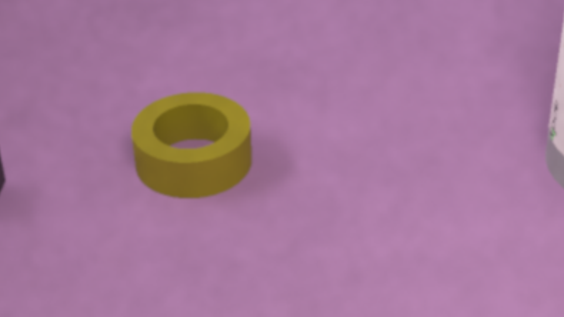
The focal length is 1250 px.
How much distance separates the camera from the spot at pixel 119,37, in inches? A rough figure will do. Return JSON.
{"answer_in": 24}
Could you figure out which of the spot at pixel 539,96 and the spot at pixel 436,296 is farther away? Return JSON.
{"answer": "spot at pixel 539,96"}
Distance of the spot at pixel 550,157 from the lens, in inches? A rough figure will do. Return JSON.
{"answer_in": 21}
